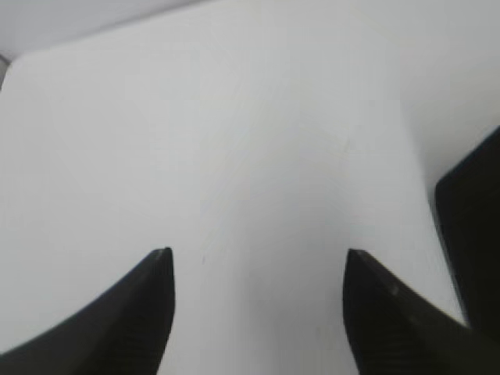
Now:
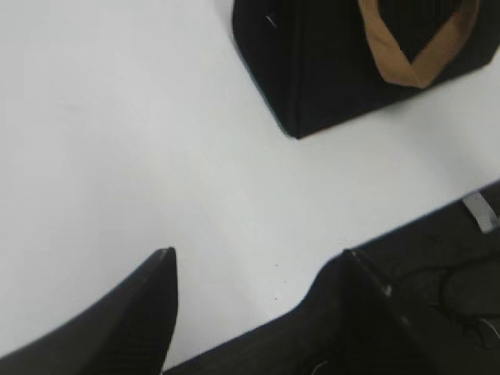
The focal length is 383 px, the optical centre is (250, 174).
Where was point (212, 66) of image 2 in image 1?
[382, 221]
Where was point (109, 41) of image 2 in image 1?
[248, 154]
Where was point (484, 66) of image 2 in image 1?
out of view
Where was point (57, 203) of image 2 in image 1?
out of view
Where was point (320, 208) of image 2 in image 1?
out of view
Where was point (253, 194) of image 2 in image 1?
out of view
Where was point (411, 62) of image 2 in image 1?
out of view
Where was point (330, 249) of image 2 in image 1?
out of view
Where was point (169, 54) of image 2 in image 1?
[321, 188]
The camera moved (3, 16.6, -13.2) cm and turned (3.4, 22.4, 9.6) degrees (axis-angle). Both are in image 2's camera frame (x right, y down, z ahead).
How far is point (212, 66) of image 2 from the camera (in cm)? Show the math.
In image 1: (382, 221)
Lens distortion: small
With the camera's turn undone = (382, 221) rotated by (-3.4, -22.4, -9.6) degrees = (236, 232)
Disparity in y = 232 - 66 = 166 px
Pixels from centre = 232 - 174 = 58 px
Depth = (focal length * move down - pixels from centre * move ahead) / disparity = (383 * 16.6 - 58 * (-13.2)) / 166 = (6357.8 - (-765.6)) / 166 = 7123.4 / 166 = 42.9 cm
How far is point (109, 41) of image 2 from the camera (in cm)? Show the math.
In image 1: (248, 154)
Lens distortion: small
With the camera's turn undone = (248, 154) rotated by (-3.4, -22.4, -9.6) degrees = (89, 190)
Disparity in y = 190 - 41 = 149 px
Pixels from centre = 190 - 174 = 16 px
Depth = (focal length * move down - pixels from centre * move ahead) / disparity = (383 * 16.6 - 16 * (-13.2)) / 149 = (6357.8 - (-211.2)) / 149 = 6569 / 149 = 44.1 cm
